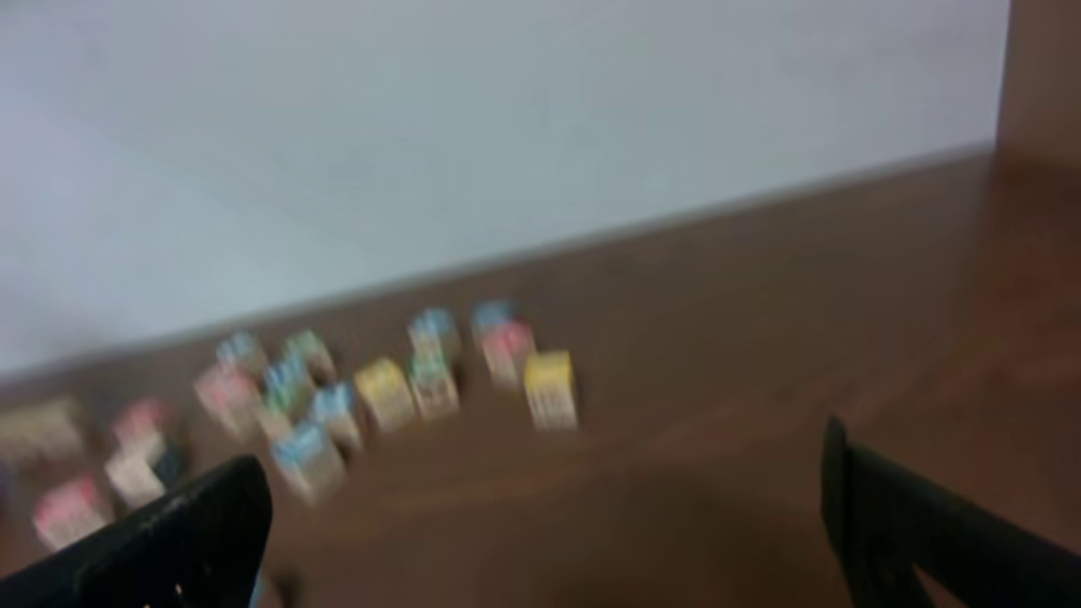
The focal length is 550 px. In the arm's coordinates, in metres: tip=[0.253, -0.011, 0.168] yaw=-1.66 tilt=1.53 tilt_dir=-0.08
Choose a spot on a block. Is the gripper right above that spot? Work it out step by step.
Block: at (380, 379)
Going straight down, the gripper lands: below the image
Gap right in the image ≈ -0.148 m
Gap up in the image ≈ 0.267 m
Image right, in the arm's axes = (cos(yaw), sin(yaw)) = (cos(-1.66), sin(-1.66)) = (-0.089, -0.996)
Image up, in the arm's axes = (-sin(yaw), cos(yaw)) = (0.996, -0.089)
Move = gap right × image right + gap up × image up = -0.148 × (-0.089, -0.996) + 0.267 × (0.996, -0.089) = (0.279, 0.124) m
New position = tip + move = (0.253, -0.011) + (0.279, 0.124) = (0.532, 0.113) m
Length of the move = √(0.279² + 0.124²) = 0.305 m
Lined up (within 0.02 m)? 0.305 ≥ 0.02, so no
